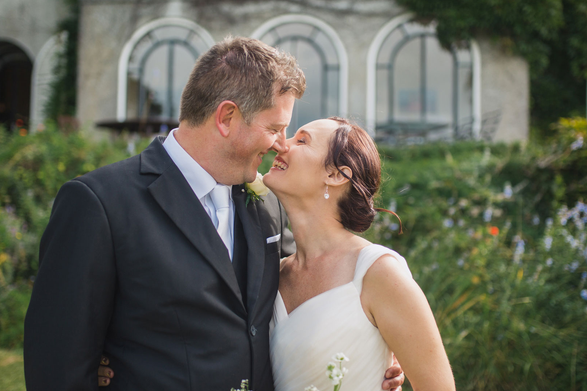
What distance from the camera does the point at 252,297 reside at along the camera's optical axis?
1.96 m

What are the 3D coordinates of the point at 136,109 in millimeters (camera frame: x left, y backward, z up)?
(3980, -13073, 2182)

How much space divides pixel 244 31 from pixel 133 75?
10.0ft

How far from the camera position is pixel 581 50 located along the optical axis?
11.9m

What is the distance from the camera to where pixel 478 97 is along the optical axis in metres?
11.8

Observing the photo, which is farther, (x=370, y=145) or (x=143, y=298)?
(x=370, y=145)

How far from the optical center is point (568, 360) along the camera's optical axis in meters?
4.06

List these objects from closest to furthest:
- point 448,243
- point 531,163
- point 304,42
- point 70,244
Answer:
point 70,244
point 448,243
point 531,163
point 304,42

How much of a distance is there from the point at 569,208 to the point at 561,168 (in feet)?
1.92

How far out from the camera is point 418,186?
749 cm

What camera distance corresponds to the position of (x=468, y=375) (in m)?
4.20

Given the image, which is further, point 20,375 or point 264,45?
point 20,375

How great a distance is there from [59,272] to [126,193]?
1.15 feet

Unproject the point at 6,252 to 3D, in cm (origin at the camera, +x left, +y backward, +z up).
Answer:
(319, -577, -63)

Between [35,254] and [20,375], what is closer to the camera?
[20,375]

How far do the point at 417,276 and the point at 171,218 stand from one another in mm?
3493

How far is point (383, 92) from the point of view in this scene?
12250 millimetres

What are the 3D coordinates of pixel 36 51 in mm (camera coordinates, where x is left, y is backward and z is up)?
(7472, -15004, 4188)

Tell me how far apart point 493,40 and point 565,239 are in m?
7.73

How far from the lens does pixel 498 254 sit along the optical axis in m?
5.31

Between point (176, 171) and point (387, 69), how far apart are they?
11.0m

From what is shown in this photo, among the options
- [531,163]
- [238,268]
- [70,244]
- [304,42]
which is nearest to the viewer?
[70,244]

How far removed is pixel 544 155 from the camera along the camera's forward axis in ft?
24.3
